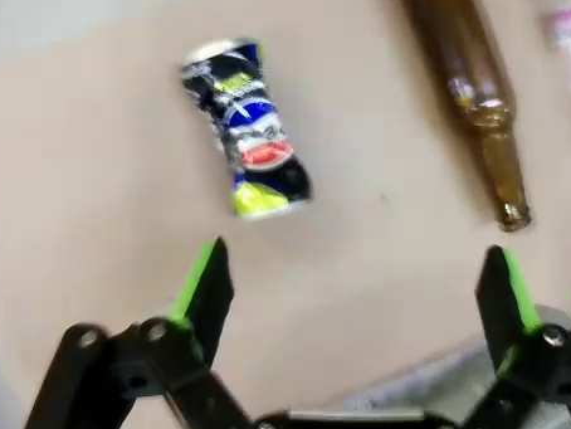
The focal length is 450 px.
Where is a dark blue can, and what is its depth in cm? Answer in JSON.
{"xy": [244, 146], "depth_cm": 27.3}
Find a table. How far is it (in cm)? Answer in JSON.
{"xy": [59, 188], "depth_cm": 26.8}
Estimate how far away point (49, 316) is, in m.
0.258
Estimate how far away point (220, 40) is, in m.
0.303
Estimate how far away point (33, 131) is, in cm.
26.4
